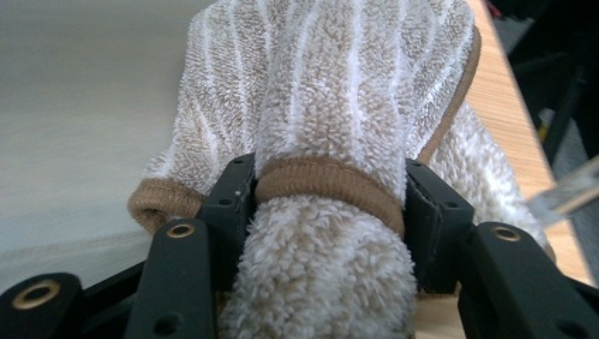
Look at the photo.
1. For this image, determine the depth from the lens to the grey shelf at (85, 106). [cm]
Roughly 13.0 cm.
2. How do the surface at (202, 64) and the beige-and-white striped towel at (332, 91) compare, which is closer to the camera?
I'd say the beige-and-white striped towel at (332, 91).
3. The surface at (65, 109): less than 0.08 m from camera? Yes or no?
No.
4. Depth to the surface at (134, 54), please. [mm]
About 152 mm.
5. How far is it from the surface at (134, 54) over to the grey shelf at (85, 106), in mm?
Close to 39 mm.
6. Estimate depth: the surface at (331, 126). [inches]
Roughly 3.2 in from the viewpoint.
